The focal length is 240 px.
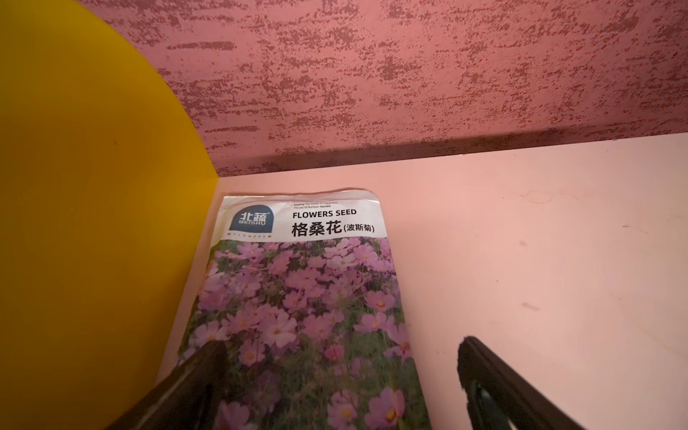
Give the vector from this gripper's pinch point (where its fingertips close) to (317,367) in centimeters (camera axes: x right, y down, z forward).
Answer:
(-1.0, 1.1, 0.7)

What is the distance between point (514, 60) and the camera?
11.66 inches

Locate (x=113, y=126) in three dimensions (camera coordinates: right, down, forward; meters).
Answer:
(-0.093, -0.033, 0.099)

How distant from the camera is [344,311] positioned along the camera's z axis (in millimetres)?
120

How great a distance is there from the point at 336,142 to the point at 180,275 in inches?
10.16

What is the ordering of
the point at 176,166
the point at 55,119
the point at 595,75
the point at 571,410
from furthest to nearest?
the point at 595,75 > the point at 176,166 > the point at 571,410 > the point at 55,119

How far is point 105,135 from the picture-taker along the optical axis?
9.5 cm

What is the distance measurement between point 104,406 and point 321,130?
0.985 feet

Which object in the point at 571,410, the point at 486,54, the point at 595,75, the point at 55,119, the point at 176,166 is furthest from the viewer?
the point at 595,75

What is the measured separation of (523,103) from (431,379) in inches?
15.21

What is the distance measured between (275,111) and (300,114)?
1.19 inches

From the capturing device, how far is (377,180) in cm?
19.0

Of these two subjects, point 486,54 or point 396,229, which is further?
point 486,54

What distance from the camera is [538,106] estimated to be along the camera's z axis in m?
0.35

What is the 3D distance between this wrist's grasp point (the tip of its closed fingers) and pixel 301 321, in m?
0.03

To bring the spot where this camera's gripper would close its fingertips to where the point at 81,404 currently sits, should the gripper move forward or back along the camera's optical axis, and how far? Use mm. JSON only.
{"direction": "back", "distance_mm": 19}

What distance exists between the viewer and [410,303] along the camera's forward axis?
0.13 meters

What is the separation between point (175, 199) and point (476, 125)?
0.38m

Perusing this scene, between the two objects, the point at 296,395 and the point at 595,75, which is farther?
the point at 595,75

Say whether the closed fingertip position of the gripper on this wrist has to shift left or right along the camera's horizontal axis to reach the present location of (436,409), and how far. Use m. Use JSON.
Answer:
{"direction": "right", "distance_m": 0.038}

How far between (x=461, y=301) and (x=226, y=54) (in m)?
0.30

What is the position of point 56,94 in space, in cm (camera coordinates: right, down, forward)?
(-9.3, -3.6, 7.8)

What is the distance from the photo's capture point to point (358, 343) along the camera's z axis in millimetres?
110

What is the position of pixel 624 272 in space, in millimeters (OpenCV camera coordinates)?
(160, 31, 136)

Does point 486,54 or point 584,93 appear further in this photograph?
point 584,93

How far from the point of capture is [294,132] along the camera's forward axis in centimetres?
32.3

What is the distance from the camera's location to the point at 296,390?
0.10 meters
